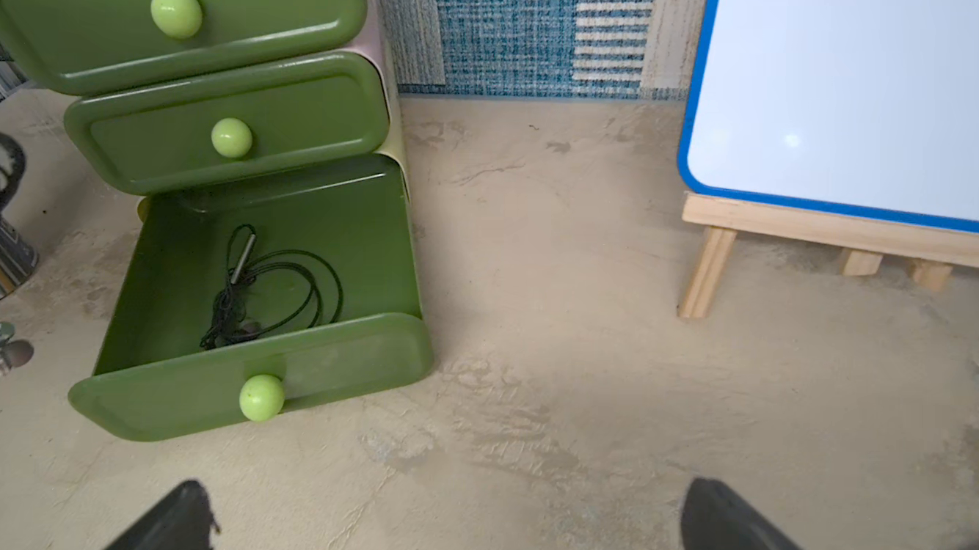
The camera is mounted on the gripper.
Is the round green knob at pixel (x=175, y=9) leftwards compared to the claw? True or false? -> true
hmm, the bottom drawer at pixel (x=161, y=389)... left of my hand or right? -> left
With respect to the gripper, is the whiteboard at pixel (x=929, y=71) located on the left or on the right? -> right
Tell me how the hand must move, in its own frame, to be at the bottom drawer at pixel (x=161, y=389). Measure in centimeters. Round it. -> left 16 cm / down 11 cm / forward 15 cm
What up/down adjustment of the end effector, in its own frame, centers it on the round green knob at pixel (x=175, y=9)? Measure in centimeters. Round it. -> up 7 cm
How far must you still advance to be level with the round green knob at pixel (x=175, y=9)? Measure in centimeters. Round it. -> 22 cm
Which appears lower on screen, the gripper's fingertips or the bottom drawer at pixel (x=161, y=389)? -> the gripper's fingertips
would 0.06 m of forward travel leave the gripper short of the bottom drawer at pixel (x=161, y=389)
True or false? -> true
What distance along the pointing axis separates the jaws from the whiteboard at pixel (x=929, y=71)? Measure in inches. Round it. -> 7 in
